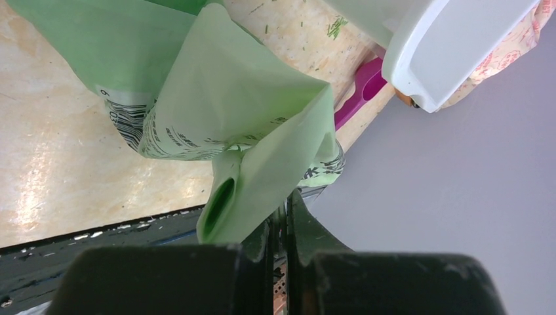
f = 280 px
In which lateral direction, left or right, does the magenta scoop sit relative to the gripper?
Right.

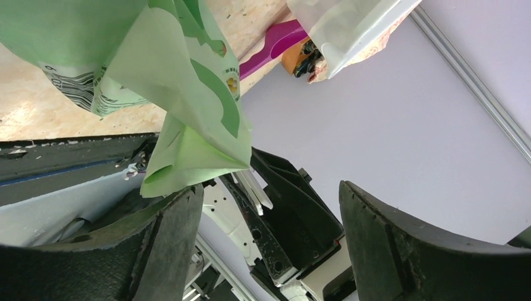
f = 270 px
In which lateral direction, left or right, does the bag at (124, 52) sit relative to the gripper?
Left.

